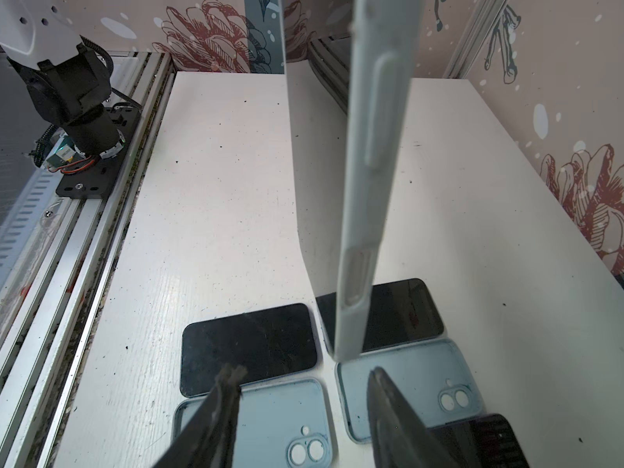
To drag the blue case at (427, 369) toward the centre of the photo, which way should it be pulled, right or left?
left
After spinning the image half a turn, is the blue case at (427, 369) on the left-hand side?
yes
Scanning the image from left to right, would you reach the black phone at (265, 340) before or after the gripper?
before
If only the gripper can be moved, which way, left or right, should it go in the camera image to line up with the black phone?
left
